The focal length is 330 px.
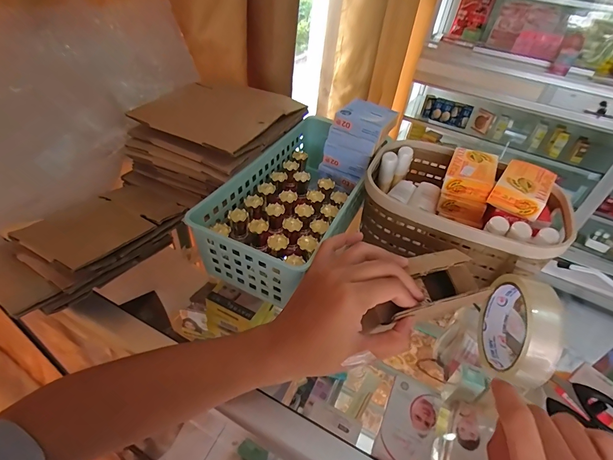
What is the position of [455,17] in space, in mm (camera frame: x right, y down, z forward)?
(728, -1039, 1617)

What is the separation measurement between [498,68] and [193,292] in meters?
1.513

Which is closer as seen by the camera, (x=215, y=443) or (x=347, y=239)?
(x=347, y=239)

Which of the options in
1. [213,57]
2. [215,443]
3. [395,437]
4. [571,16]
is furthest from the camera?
[571,16]

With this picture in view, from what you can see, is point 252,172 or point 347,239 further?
point 252,172

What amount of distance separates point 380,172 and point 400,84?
1.013m

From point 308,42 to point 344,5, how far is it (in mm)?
307

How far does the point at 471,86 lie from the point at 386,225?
158.9 centimetres

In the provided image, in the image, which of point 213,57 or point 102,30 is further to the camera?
point 213,57

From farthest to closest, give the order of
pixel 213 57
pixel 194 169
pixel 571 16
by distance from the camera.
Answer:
1. pixel 571 16
2. pixel 213 57
3. pixel 194 169

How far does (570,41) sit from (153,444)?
2.099 meters

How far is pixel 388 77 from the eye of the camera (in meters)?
1.151

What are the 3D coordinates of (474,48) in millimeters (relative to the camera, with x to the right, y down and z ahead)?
(736, -792, 1447)

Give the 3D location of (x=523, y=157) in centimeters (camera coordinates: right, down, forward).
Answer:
(152.6, -51.0, 232.7)

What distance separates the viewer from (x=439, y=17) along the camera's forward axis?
5.373 feet

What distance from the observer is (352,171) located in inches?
17.37

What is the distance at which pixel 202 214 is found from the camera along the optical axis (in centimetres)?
34.6

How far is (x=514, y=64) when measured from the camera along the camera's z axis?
138.2cm

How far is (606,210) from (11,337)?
203.8cm

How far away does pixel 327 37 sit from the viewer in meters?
0.904

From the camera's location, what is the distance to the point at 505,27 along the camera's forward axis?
60.59 inches

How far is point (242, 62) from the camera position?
60.2 cm

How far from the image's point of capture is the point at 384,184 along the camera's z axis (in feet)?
1.391
